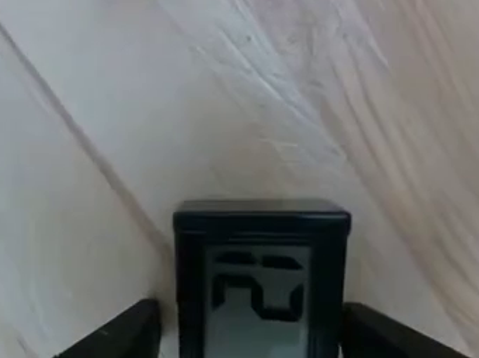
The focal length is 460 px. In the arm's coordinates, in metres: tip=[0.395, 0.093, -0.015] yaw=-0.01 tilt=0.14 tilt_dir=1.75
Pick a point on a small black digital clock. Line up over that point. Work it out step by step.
Small black digital clock: at (263, 337)
Where the gripper would land: (252, 321)
Offset right in the picture ≈ 0.002 m
Offset up in the picture ≈ 0.000 m
Picture right, in the arm's axes = (cos(yaw), sin(yaw)) = (cos(-0.01), sin(-0.01)) = (1.000, -0.010)
Picture up, in the arm's axes = (-sin(yaw), cos(yaw)) = (0.010, 1.000)
Move = offset right * picture right + offset up * picture up = 0.002 * (1.000, -0.010) + 0.000 * (0.010, 1.000) = (0.002, 0.000) m
Goal = tip + move = (0.395, 0.093) + (0.002, 0.000) = (0.397, 0.093) m
Distance to move = sqrt(0.002^2 + 0.000^2) = 0.002 m
Already lined up (within 0.02 m)? 0.002 < 0.02, so yes
